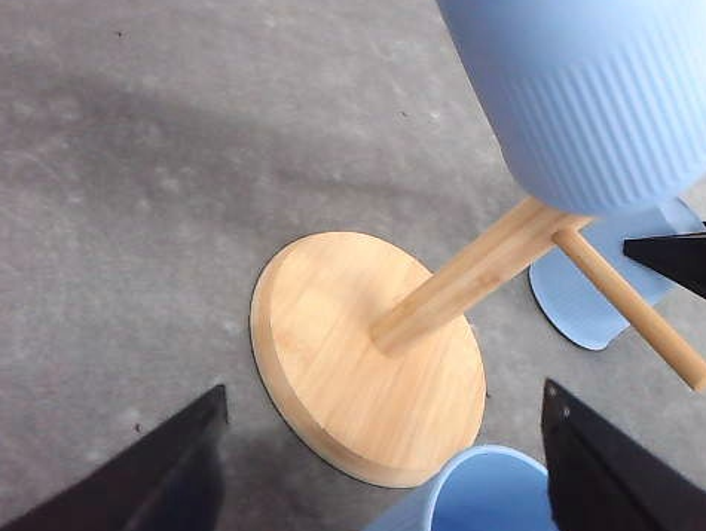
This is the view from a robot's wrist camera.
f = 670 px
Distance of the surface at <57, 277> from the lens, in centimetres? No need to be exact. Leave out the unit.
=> 31
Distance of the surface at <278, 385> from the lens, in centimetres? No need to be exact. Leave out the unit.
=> 33
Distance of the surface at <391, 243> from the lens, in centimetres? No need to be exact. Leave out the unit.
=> 45
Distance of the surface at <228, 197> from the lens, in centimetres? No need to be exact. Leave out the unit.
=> 39
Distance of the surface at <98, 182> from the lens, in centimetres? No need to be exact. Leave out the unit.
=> 35
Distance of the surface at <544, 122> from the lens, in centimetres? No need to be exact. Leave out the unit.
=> 20
